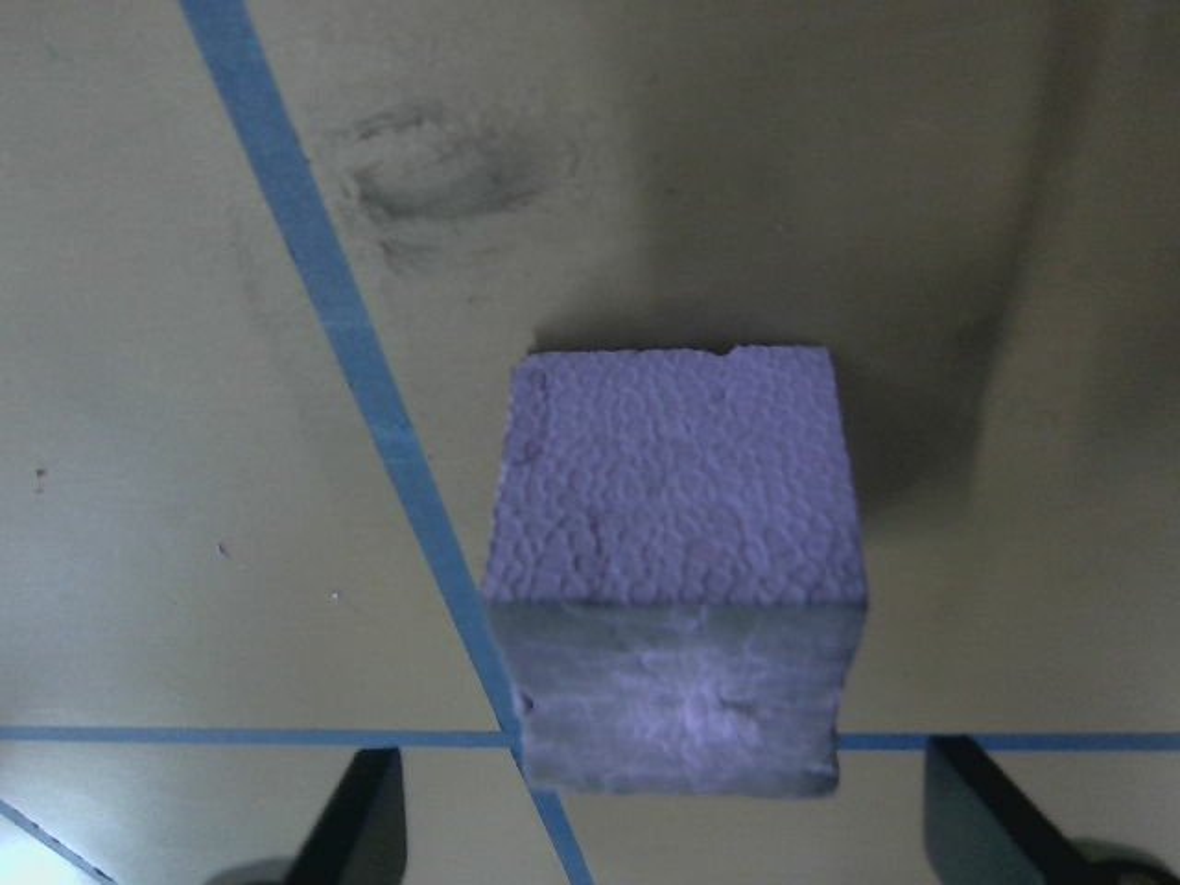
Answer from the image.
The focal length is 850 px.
**Can u tell how long the purple block is
(Unit: mm) Reply in plain English.**
About 83 millimeters, I think.

**Quick one: is the purple block under 80 millimeters wide?**
yes

**How far is the purple block from me, looking through this camera? (Unit: mm) Reply in plain English.**
Maybe 126 millimeters.

